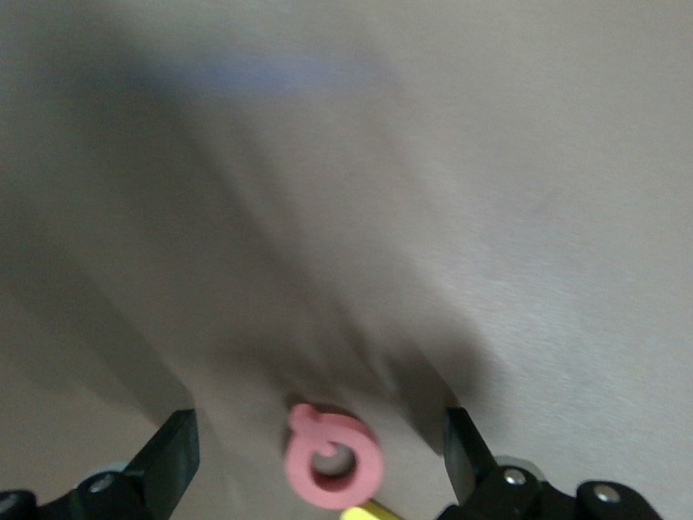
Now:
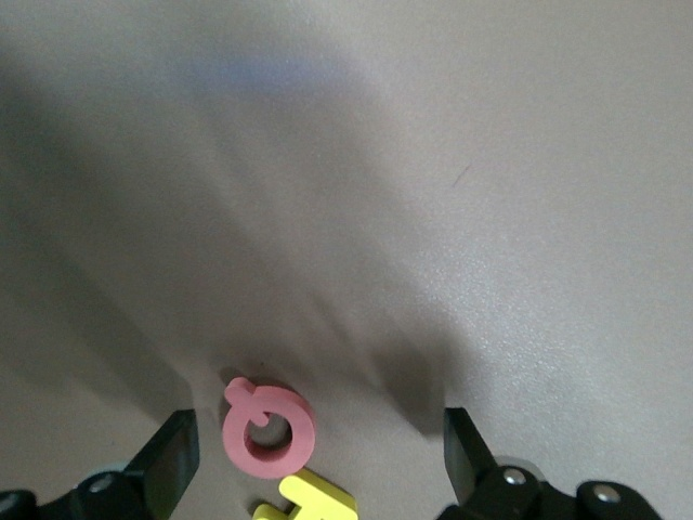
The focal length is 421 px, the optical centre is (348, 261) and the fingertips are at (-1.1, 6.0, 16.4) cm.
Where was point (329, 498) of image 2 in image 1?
out of view
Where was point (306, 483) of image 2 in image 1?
[367, 513]
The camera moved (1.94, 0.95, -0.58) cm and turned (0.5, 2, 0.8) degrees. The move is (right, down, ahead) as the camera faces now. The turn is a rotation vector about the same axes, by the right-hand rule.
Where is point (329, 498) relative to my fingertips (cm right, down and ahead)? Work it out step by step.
Match in image 1: out of view, so can't triangulate
Estimated depth ≈ 15.1 cm
Right of the camera = (x - centre x) * depth / focal length = (329 - 348) * 15.1 / 421 = -0.7 cm
Down from the camera = (y - centre y) * depth / focal length = (498 - 261) * 15.1 / 421 = 8.5 cm
From the fingertips = (right, down, depth) - fingertips = (-0.7, 8.5, 15.1) - (-1.1, 6.0, 16.4) = (0.4, 2.5, -1.3) cm
Would closing now pinch that exact spot? no
